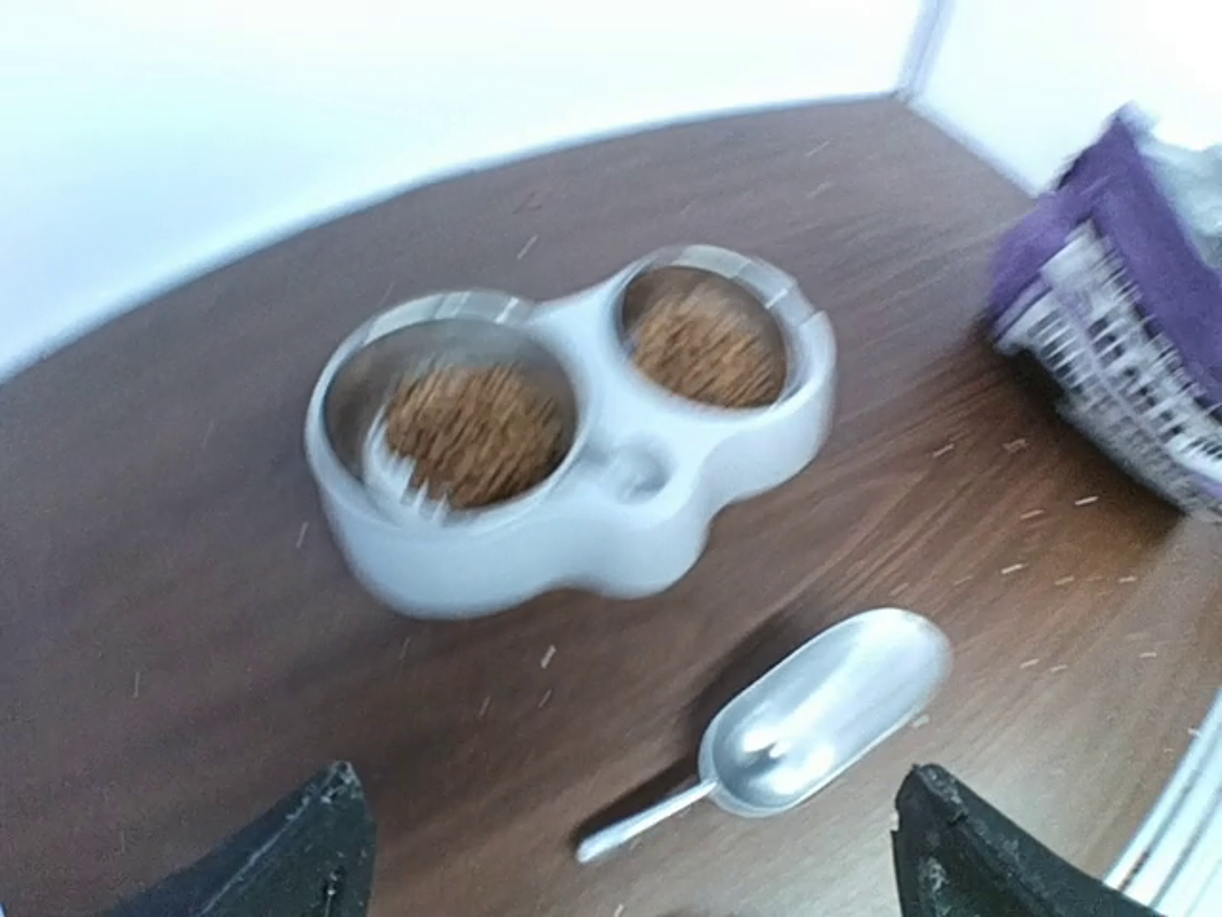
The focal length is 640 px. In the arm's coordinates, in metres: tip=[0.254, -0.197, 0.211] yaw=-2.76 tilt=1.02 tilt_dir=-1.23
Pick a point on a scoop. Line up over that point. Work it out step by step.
Scoop: at (854, 682)
Spot straight below the gripper: (599, 844)
Error right in the image ≈ 0.111 m
Error up in the image ≈ 0.067 m
Image right, in the arm's axes = (cos(yaw), sin(yaw)) = (cos(-2.76), sin(-2.76)) = (-0.928, -0.372)
Image up, in the arm's axes = (-sin(yaw), cos(yaw)) = (0.372, -0.928)
Move = error right × image right + error up × image up = 0.111 × (-0.928, -0.372) + 0.067 × (0.372, -0.928) = (-0.078, -0.103) m
Goal = tip + move = (0.254, -0.197) + (-0.078, -0.103) = (0.176, -0.300) m
Distance to move = √((-0.078)² + (-0.103)²) = 0.129 m
Lined up already (within 0.02 m)? 0.129 ≥ 0.02, so no
